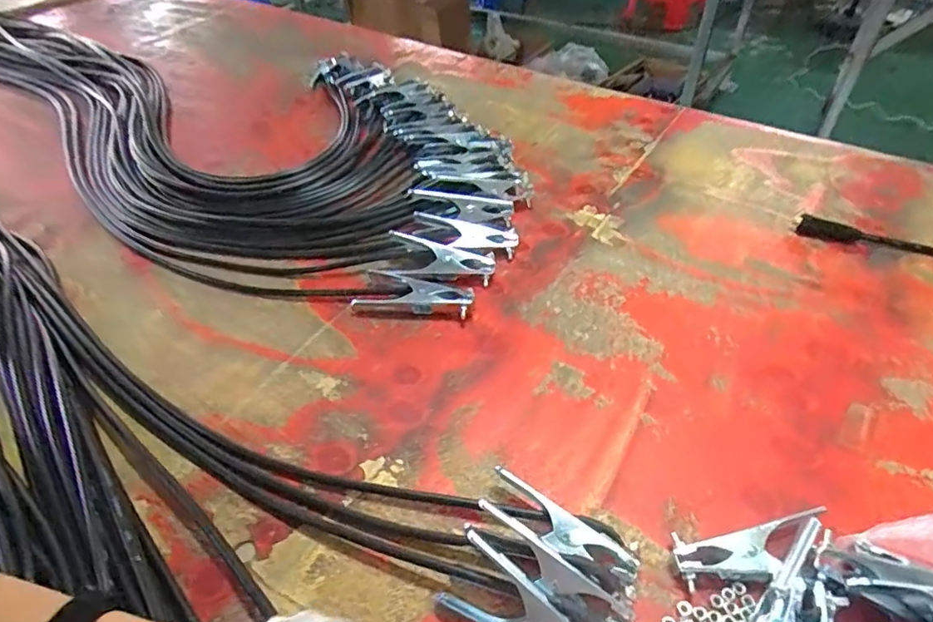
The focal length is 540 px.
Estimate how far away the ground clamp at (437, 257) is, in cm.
66.9
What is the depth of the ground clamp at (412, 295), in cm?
64.1
